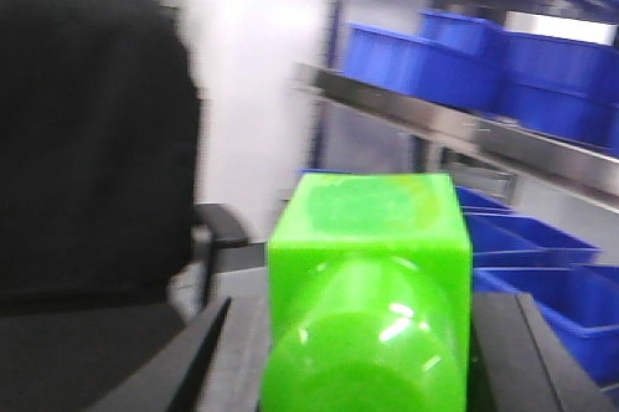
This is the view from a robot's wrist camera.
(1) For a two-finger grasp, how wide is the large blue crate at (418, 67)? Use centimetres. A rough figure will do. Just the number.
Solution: 16
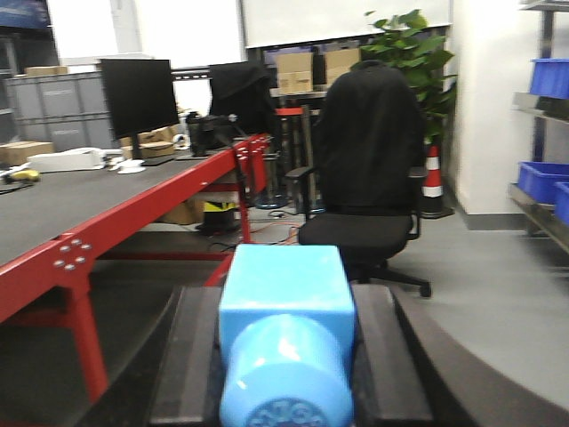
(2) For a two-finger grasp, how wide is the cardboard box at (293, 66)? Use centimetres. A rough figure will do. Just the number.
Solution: 26
